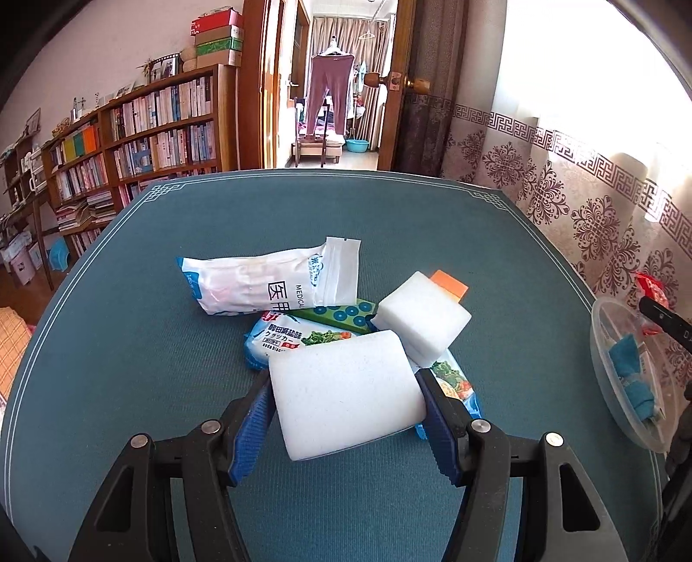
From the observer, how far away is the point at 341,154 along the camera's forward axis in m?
3.03

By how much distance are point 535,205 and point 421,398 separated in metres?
0.53

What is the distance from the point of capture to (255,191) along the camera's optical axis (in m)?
0.37

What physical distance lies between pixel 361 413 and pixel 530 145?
78.0cm

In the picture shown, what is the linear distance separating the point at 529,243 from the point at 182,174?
153.0cm

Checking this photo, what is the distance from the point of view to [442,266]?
0.28 meters

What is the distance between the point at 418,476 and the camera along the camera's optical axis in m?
0.13

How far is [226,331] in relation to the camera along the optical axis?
197 millimetres

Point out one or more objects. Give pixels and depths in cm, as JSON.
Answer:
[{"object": "white foam sponge block", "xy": [346, 397], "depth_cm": 9.5}, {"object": "teal felt counter", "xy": [130, 346], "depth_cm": 17.3}, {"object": "limp white medical pouch", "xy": [268, 281], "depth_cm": 17.3}]

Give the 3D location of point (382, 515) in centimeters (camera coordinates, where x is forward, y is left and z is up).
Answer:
(11.6, -2.0, -12.1)

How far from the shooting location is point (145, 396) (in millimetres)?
147

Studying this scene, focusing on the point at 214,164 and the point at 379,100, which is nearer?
the point at 214,164

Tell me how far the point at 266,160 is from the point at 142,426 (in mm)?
1550

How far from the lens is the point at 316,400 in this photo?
9.3 cm

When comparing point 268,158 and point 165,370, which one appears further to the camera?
point 268,158

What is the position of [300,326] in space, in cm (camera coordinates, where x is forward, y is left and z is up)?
(17.9, 3.2, -1.5)

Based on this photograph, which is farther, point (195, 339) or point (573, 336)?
point (573, 336)

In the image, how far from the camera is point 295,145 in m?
2.81
